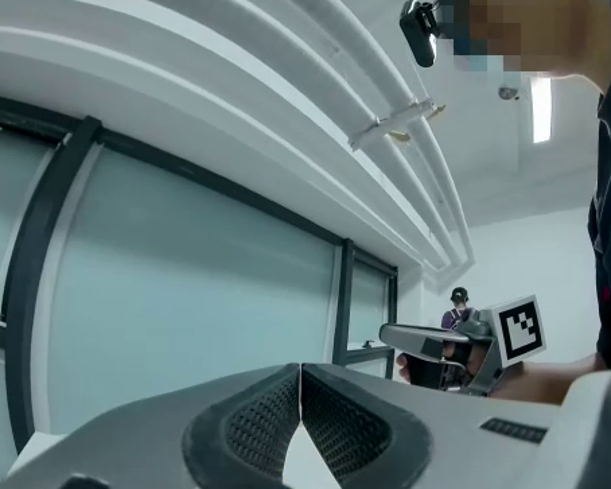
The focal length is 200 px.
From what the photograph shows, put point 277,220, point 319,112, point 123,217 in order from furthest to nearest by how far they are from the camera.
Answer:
point 277,220, point 319,112, point 123,217

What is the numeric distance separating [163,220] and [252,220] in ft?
1.556

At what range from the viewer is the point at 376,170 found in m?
1.264

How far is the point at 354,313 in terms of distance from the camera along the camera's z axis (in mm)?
1644

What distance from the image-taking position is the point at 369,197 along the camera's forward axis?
55.37 inches

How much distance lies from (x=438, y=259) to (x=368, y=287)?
4.220ft

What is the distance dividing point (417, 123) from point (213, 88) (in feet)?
2.953

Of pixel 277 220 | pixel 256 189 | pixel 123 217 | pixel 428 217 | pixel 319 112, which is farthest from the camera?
pixel 428 217

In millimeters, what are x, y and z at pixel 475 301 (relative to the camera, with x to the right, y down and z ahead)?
(2265, 698, 2182)

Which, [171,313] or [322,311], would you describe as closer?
[171,313]

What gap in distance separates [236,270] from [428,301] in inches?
89.71

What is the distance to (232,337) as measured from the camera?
920 millimetres

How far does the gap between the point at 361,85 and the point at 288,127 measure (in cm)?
124.0

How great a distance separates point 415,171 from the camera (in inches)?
86.96

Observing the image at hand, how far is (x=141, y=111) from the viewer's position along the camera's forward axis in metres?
0.577

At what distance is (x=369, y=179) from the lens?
4.139ft

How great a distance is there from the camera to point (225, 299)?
943mm

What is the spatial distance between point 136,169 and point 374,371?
2.377 m

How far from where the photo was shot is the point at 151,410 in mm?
51

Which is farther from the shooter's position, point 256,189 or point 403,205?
point 403,205

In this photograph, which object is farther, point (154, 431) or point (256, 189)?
point (256, 189)

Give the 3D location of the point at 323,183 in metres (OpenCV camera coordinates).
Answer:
(0.098, -0.329, 1.085)

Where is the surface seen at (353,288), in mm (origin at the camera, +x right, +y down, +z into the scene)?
(411, 376, 1683)
